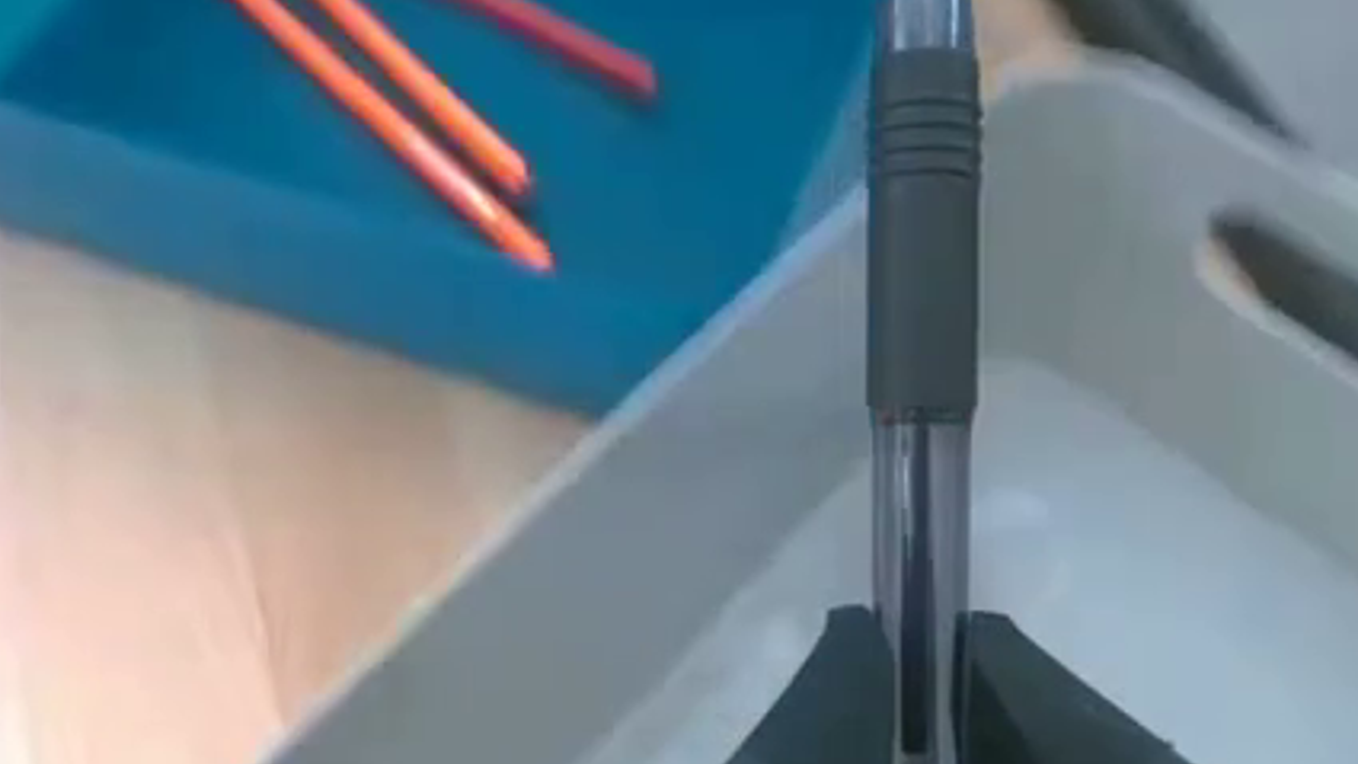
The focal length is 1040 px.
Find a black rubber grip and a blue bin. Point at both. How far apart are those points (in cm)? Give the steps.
Black rubber grip: at (928, 78), depth ≈ 9.4 cm
Blue bin: at (46, 75), depth ≈ 28.0 cm
Gap in the image plane ≈ 23.5 cm
Depth gap = 28.0 - 9.4 = 18.6 cm
Straight-line distance = sqrt(gap in the image plane^2 + depth gap^2) = sqrt(23.5^2 + 18.6^2) = 30.0 cm
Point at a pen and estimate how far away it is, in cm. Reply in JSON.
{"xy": [311, 52], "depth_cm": 27.4}
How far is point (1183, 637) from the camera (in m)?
0.217
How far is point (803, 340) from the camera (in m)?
0.176
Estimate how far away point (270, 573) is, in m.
0.224
